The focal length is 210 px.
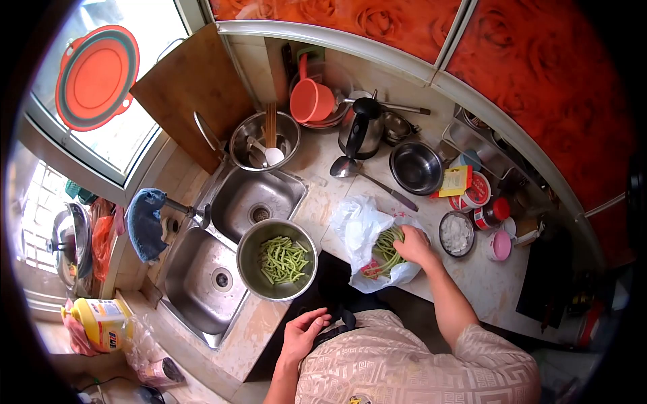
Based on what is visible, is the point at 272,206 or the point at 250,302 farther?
the point at 272,206

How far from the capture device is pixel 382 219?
46.6cm

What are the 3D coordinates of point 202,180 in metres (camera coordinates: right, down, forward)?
(-0.500, -0.086, 0.713)

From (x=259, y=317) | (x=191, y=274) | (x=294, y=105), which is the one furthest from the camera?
(x=191, y=274)

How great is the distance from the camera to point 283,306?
574 mm

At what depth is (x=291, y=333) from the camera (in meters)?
0.350

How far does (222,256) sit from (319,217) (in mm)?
510

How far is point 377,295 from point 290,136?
768 millimetres

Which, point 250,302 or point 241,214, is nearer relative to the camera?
point 250,302

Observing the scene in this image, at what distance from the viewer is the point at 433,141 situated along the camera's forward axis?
2.299ft

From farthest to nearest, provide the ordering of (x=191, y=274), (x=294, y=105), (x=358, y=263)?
(x=191, y=274), (x=294, y=105), (x=358, y=263)

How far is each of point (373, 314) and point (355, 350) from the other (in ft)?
0.762

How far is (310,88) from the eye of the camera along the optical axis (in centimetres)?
59.1

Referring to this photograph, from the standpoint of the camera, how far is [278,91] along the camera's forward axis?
635 millimetres

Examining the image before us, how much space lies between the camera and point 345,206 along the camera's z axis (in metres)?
0.574

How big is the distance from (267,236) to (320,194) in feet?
0.707

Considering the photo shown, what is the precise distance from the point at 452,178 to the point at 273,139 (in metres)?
0.625

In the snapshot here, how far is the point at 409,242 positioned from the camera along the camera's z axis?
449 millimetres

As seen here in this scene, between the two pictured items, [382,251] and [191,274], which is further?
[191,274]

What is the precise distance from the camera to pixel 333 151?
0.724 metres

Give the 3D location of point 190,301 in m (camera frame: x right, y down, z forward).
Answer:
(-0.642, 0.465, 0.728)

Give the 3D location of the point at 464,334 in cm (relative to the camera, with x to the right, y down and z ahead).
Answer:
(25.4, 24.7, 26.3)

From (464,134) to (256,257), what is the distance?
0.736 meters
